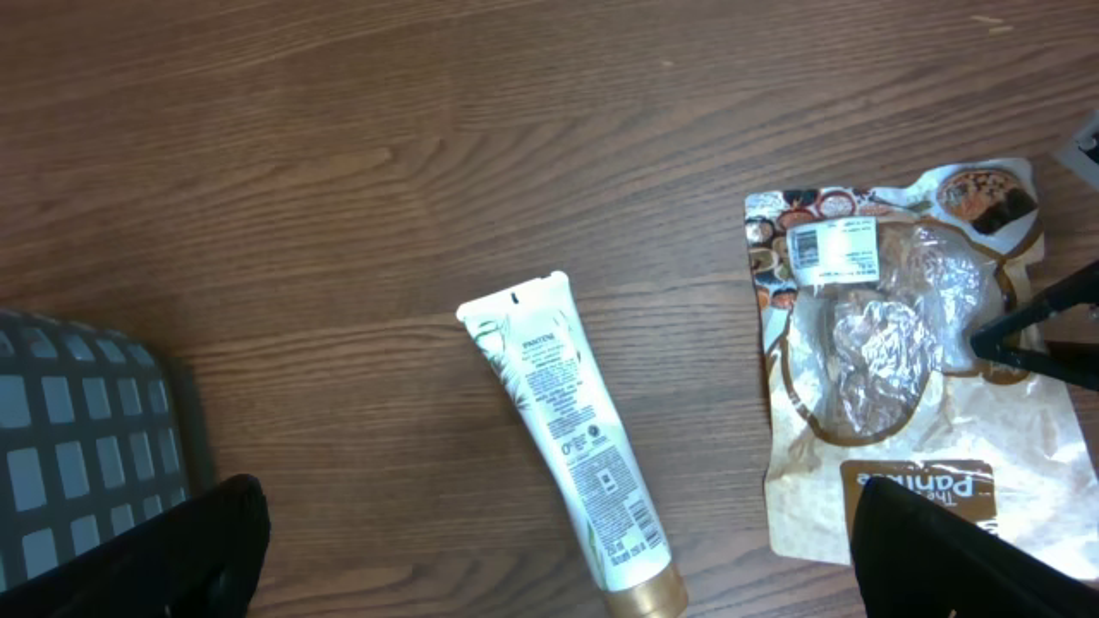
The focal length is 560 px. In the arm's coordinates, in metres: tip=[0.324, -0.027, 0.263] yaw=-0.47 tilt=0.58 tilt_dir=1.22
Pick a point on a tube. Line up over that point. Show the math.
Tube: pixel (521, 323)
Spot straight below the gripper: (582, 415)
Error right in the picture ≈ -0.038 m
Error up in the picture ≈ 0.056 m
Picture right, in the arm's axes = (cos(yaw), sin(yaw)) = (cos(-0.47), sin(-0.47)) = (0.892, -0.453)
Picture up, in the arm's axes = (-sin(yaw), cos(yaw)) = (0.453, 0.892)
Move = error right × picture right + error up × picture up = -0.038 × (0.892, -0.453) + 0.056 × (0.453, 0.892) = (-0.009, 0.067) m
Goal = tip + move = (0.324, -0.027) + (-0.009, 0.067) = (0.315, 0.040) m
Length of the move = √((-0.009)² + 0.067²) = 0.068 m
Lined up before the move (within 0.02 m)? 0.068 ≥ 0.02, so no
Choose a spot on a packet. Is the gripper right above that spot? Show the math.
Packet: pixel (890, 265)
Spot straight below the gripper: (582, 415)
Error right in the picture ≈ 0.184 m
Error up in the picture ≈ 0.090 m
Picture right, in the arm's axes = (cos(yaw), sin(yaw)) = (cos(-0.47), sin(-0.47)) = (0.892, -0.453)
Picture up, in the arm's axes = (-sin(yaw), cos(yaw)) = (0.453, 0.892)
Move = error right × picture right + error up × picture up = 0.184 × (0.892, -0.453) + 0.090 × (0.453, 0.892) = (0.205, -0.003) m
Goal = tip + move = (0.324, -0.027) + (0.205, -0.003) = (0.529, -0.030) m
Length of the move = √(0.205² + (-0.003)²) = 0.205 m
Lined up (within 0.02 m)? 0.205 ≥ 0.02, so no
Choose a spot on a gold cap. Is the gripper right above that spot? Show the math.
Gold cap: pixel (646, 593)
Spot straight below the gripper: (582, 415)
Error right in the picture ≈ 0.035 m
Error up in the picture ≈ -0.096 m
Picture right, in the arm's axes = (cos(yaw), sin(yaw)) = (cos(-0.47), sin(-0.47)) = (0.892, -0.453)
Picture up, in the arm's axes = (-sin(yaw), cos(yaw)) = (0.453, 0.892)
Move = error right × picture right + error up × picture up = 0.035 × (0.892, -0.453) + (-0.096) × (0.453, 0.892) = (-0.012, -0.101) m
Goal = tip + move = (0.324, -0.027) + (-0.012, -0.101) = (0.312, -0.128) m
Length of the move = √((-0.012)² + (-0.101)²) = 0.102 m
Lined up (within 0.02 m)? 0.102 ≥ 0.02, so no
